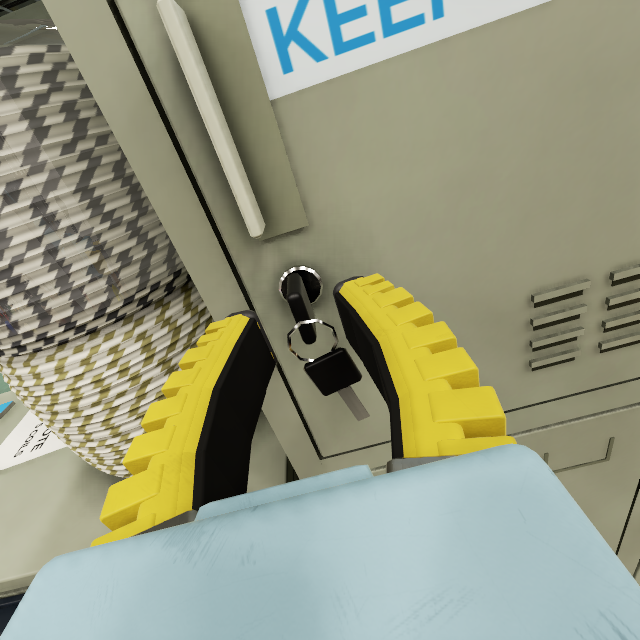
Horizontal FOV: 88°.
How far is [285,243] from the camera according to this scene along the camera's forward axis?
6.71 inches

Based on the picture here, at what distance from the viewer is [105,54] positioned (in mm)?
130

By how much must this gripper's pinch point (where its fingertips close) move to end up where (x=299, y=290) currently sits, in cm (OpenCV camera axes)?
(-0.2, -1.7, 0.5)

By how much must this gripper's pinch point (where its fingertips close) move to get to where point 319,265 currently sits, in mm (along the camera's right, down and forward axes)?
(7, -33, 37)

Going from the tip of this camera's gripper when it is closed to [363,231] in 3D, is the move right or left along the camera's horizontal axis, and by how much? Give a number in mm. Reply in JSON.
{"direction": "right", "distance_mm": 29}

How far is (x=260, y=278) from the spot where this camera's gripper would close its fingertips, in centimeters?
5.3

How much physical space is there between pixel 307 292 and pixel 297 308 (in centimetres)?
3.8

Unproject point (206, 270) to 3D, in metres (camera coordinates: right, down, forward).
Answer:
(-0.060, -0.026, 0.176)

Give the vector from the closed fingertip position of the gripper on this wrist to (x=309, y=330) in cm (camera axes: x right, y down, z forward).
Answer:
(0.2, 0.1, 1.0)

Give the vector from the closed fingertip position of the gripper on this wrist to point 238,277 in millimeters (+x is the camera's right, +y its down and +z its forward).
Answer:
(-39, -28, 45)

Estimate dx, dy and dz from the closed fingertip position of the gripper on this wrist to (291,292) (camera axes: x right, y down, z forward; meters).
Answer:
(-0.005, -0.016, 0.002)

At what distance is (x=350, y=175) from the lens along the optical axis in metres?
0.156

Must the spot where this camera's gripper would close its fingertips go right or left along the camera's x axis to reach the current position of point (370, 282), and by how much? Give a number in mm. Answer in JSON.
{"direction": "right", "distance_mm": 26}

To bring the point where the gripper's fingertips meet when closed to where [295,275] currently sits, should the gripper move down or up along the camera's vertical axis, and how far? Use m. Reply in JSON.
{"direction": "up", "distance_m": 0.025}

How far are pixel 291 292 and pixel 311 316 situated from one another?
1.9 cm

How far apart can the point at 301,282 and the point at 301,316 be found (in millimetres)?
19

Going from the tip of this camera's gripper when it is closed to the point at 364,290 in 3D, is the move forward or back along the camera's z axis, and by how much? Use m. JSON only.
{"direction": "back", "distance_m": 0.020}

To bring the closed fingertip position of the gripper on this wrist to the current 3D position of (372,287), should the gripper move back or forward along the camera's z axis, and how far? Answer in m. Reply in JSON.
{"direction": "back", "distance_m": 0.020}

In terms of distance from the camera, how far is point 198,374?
106 mm

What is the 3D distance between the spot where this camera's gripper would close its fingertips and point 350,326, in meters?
0.024
